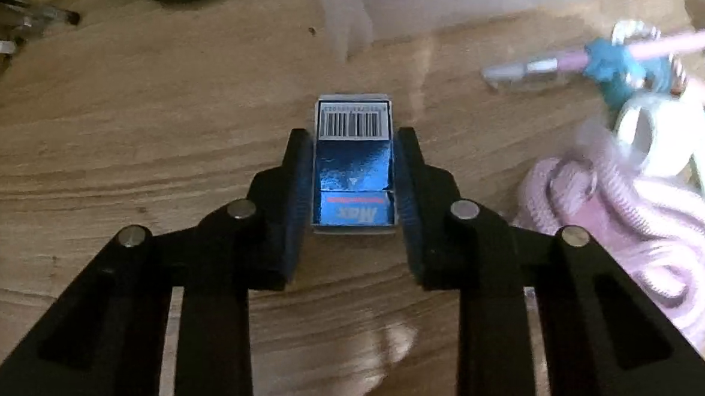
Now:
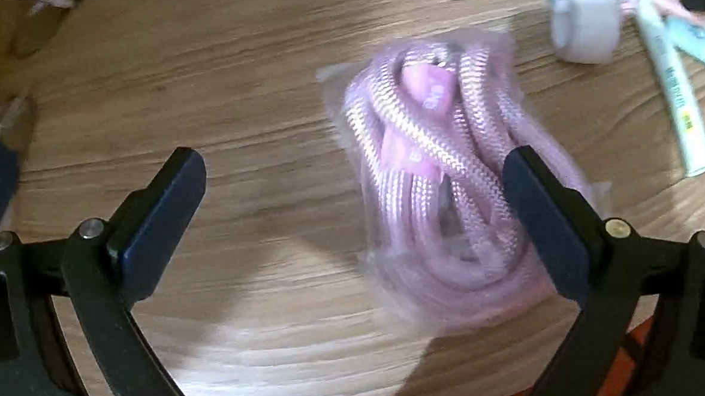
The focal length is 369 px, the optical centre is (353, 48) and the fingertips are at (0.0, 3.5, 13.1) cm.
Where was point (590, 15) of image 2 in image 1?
[666, 131]
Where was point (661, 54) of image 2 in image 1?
out of view
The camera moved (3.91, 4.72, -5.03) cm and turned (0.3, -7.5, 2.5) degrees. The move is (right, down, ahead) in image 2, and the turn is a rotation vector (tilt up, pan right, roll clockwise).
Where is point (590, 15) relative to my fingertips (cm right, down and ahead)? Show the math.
Same point in image 1: (666, 131)
Lens distortion: too large to triangulate
Estimated depth ≈ 13.6 cm
Right of the camera ≈ 10.3 cm
Down from the camera ≈ -1.4 cm
From the fingertips = (right, down, depth) - fingertips = (10.3, -1.4, 13.6) - (0.0, 3.5, 13.1) = (10.3, -4.9, 0.5) cm
If I closed now, would that point be between the fingertips? no
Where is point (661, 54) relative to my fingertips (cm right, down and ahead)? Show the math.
Same point in image 1: out of view, so can't triangulate
Estimated depth ≈ 14.3 cm
Right of the camera ≈ 16.1 cm
Down from the camera ≈ 0.4 cm
From the fingertips = (right, down, depth) - fingertips = (16.1, 0.4, 14.3) - (0.0, 3.5, 13.1) = (16.1, -3.1, 1.2) cm
If I closed now, would that point be between the fingertips? no
